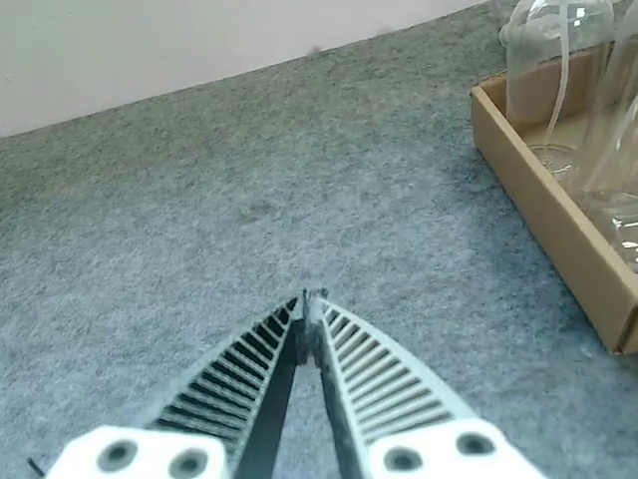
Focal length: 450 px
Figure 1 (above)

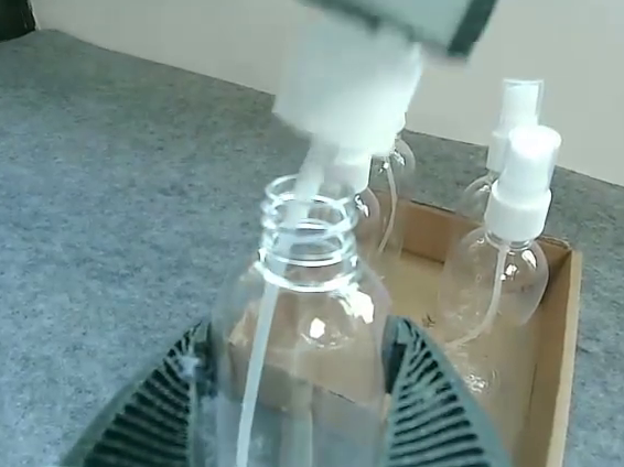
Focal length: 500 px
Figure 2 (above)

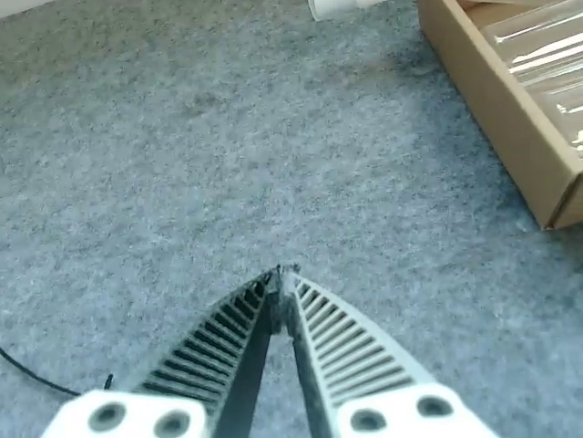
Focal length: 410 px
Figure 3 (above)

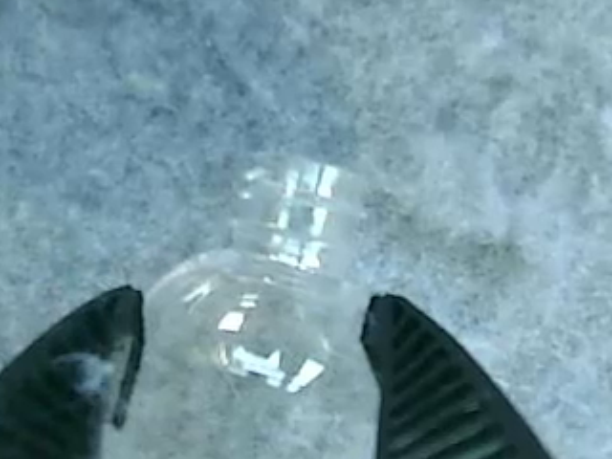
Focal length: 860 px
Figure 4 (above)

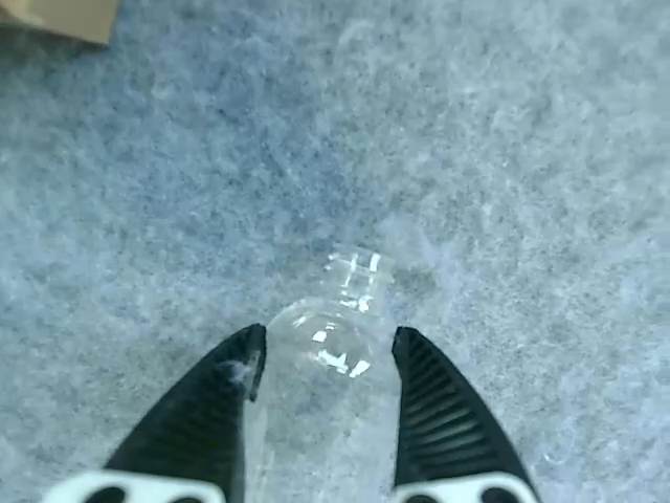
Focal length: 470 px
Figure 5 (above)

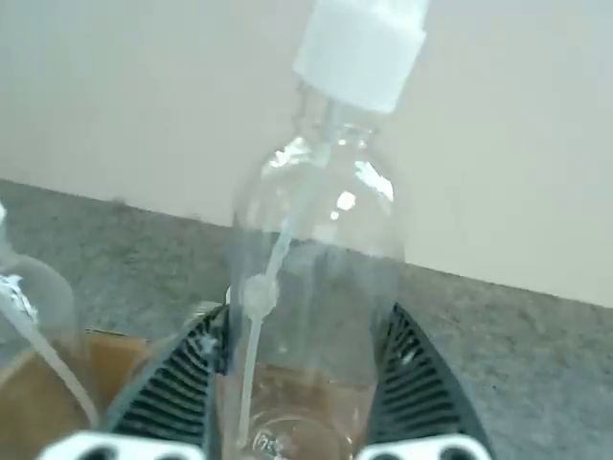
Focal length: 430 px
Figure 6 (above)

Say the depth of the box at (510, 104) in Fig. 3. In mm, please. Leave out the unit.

167

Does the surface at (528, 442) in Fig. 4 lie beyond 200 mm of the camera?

No.

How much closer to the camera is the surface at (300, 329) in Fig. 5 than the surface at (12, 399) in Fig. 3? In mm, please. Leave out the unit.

64

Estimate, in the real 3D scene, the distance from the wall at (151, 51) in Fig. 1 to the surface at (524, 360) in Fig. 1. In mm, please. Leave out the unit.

410

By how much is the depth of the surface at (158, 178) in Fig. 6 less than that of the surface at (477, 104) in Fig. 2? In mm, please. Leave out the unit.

107

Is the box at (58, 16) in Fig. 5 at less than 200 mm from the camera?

Yes.

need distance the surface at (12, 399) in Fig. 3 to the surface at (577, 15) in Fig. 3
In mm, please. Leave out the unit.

357

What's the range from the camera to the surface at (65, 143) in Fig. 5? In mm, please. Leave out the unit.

119

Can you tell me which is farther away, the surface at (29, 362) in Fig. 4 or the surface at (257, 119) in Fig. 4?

surface at (257, 119) in Fig. 4

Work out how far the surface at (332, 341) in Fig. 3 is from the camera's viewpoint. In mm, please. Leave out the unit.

97

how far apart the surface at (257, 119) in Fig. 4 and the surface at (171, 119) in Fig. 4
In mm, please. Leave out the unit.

13

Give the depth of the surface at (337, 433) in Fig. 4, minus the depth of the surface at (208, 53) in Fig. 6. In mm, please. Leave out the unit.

-146

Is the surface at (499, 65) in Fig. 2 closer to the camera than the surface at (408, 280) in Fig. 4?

No.

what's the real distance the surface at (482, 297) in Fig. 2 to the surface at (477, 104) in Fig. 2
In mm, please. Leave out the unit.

282

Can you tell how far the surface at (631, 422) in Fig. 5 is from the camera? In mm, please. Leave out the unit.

158

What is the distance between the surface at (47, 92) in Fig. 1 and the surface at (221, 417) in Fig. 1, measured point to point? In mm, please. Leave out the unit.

482

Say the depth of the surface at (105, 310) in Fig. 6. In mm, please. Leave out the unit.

248

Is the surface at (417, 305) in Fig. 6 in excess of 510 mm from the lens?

No.

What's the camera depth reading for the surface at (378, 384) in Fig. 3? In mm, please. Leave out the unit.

83

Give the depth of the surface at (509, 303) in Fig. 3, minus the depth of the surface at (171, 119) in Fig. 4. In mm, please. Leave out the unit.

34

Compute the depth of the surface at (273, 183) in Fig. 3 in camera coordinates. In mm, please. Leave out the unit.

223

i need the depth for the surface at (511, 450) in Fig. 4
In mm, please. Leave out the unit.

93

